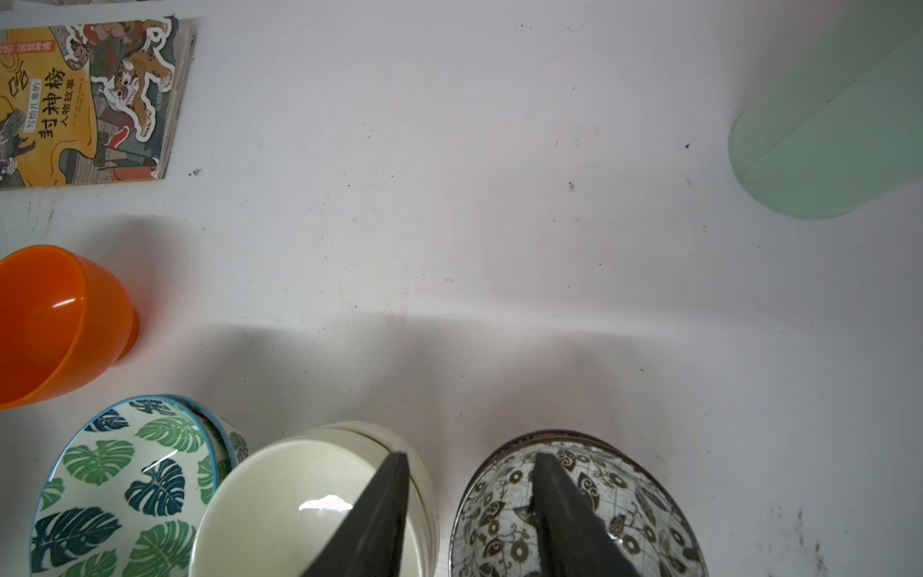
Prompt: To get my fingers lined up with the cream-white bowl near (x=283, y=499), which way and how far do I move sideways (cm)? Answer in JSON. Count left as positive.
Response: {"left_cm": 9.7}

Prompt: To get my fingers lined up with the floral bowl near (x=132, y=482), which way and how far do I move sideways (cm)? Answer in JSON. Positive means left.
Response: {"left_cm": 23.1}

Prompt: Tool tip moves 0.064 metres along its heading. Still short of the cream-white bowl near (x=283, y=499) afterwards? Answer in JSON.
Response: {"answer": false}

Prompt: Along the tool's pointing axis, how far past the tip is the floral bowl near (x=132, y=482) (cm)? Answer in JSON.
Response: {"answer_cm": 7.9}

